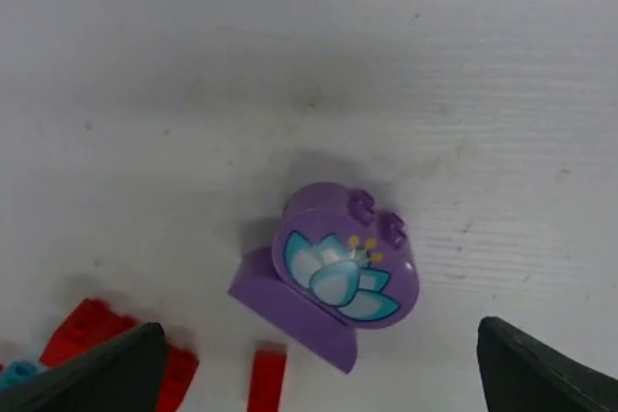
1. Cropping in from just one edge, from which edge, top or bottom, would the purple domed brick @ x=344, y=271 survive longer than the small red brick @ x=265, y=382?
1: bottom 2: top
1
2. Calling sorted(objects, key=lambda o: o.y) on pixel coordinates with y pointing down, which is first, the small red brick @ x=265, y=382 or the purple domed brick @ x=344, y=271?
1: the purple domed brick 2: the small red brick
1
